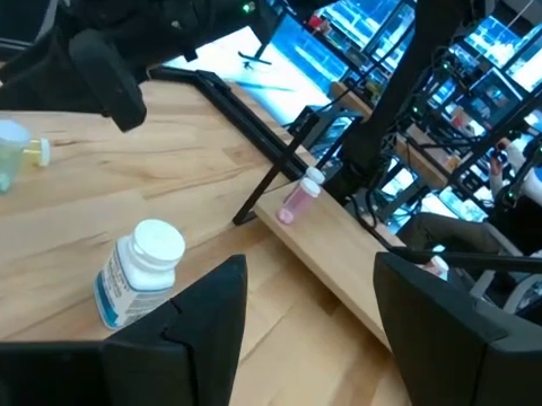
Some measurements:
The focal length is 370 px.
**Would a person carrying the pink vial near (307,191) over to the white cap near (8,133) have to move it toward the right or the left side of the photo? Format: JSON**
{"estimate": "left"}

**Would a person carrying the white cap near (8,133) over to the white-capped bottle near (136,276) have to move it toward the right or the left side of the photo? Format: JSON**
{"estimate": "right"}

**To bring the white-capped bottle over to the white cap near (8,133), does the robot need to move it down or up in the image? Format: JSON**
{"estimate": "up"}

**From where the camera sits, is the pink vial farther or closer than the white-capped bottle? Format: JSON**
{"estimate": "farther"}

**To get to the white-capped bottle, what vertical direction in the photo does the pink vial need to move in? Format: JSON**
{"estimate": "down"}

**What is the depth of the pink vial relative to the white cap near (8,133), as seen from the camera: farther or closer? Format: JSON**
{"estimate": "farther"}

